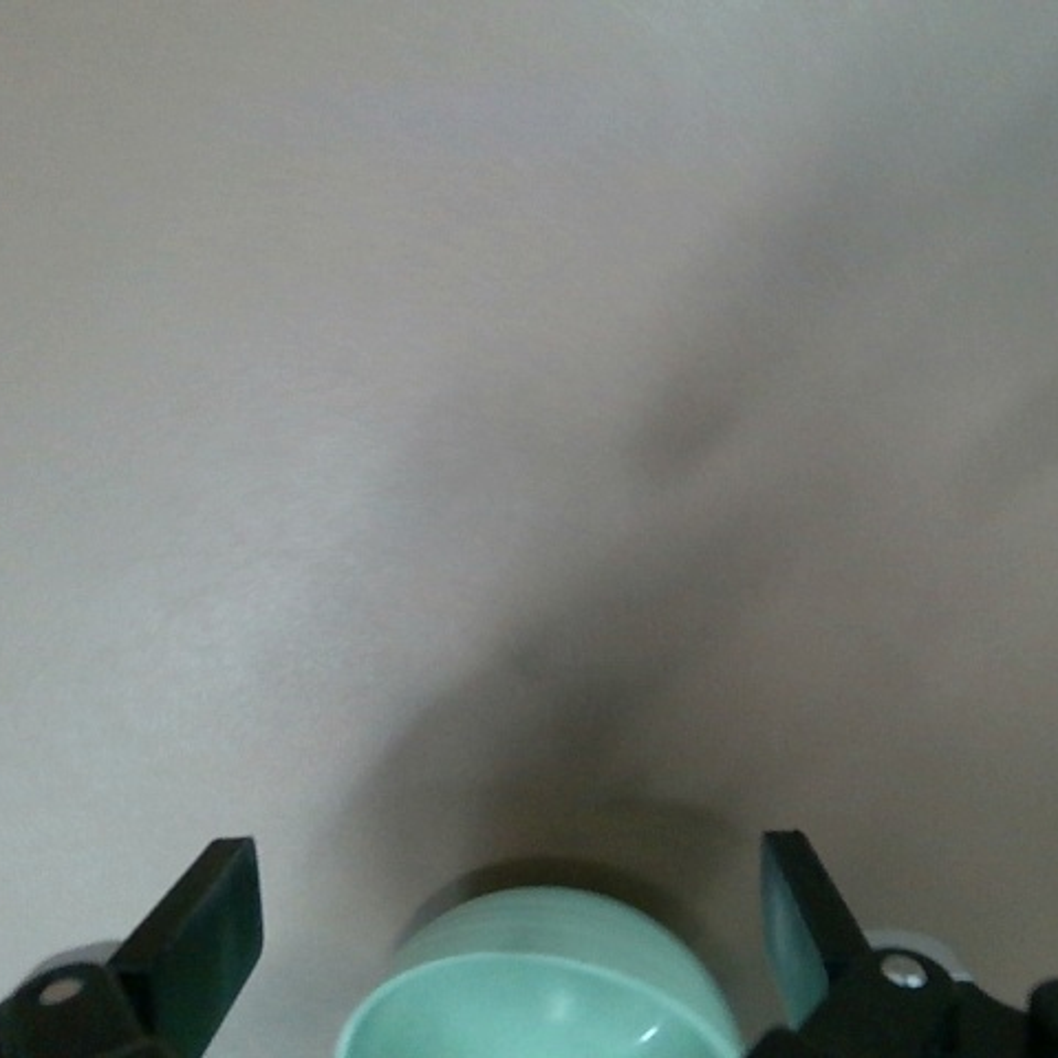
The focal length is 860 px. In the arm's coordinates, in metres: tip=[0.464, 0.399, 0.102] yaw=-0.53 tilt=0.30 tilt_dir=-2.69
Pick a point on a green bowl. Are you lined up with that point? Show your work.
Green bowl: pixel (532, 992)
Spot straight below the gripper: (589, 604)
Gap right in the image ≈ -0.017 m
Gap up in the image ≈ -0.141 m
Image right, in the arm's axes = (cos(yaw), sin(yaw)) = (cos(-0.53), sin(-0.53)) = (0.863, -0.506)
Image up, in the arm's axes = (-sin(yaw), cos(yaw)) = (0.506, 0.863)
Move = gap right × image right + gap up × image up = -0.017 × (0.863, -0.506) + (-0.141) × (0.506, 0.863) = (-0.086, -0.113) m
Target = tip + move = (0.464, 0.399) + (-0.086, -0.113) = (0.378, 0.286) m
Distance to move = √((-0.086)² + (-0.113)²) = 0.142 m
Lined up (within 0.02 m)? 0.142 ≥ 0.02, so no
